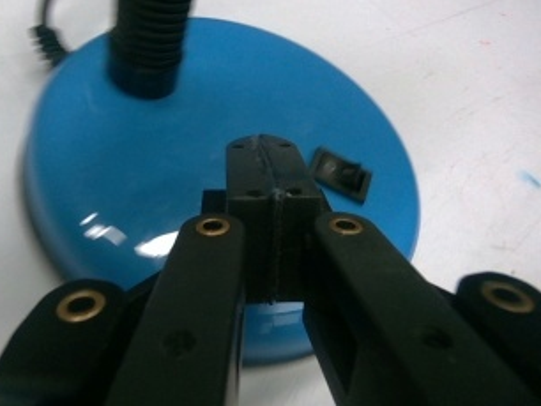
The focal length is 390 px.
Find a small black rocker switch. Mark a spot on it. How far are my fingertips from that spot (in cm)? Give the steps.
Where the fingertips would meet: pixel (254, 177), depth: about 10.8 cm
Small black rocker switch: pixel (342, 172), depth: about 13.0 cm
Ahead = object depth - fingertip depth = 13.0 - 10.8 = 2.2 cm
Right of the fingertips: about 3.1 cm
Down from the fingertips: about -0.3 cm
Total distance = sqrt(ahead^2 + right^2 + down^2) = sqrt(2.2^2 + 3.1^2 + (-0.3)^2) = 3.8 cm
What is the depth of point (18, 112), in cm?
13.9
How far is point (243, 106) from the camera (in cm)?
13.7
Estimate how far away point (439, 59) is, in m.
0.25
